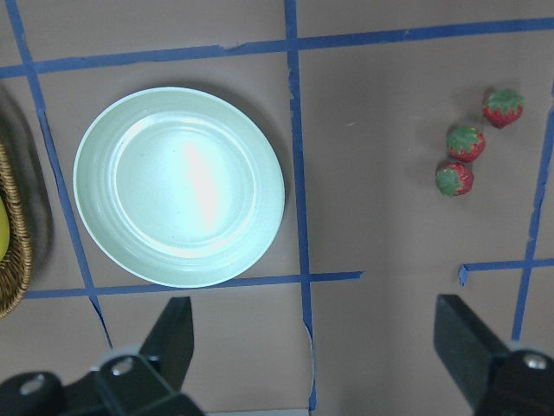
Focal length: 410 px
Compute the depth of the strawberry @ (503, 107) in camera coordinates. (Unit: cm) 34.6 centimetres
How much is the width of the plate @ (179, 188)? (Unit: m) 0.195 metres
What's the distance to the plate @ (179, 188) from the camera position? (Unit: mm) 396 millimetres
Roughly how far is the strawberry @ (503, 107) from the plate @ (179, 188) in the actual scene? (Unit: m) 0.302 metres
